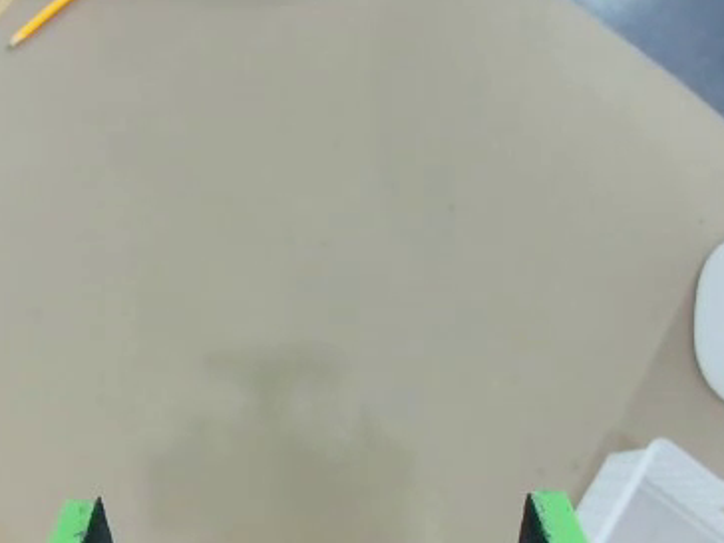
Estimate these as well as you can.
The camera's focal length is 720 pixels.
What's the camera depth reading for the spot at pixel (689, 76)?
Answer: ~61.6 inches.
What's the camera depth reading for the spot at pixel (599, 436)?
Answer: ~18.4 inches.
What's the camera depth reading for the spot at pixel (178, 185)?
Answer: ~18.6 inches.
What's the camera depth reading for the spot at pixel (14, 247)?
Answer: ~17.8 inches.
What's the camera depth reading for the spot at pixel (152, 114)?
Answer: ~18.9 inches.
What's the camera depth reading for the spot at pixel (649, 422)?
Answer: ~18.7 inches.
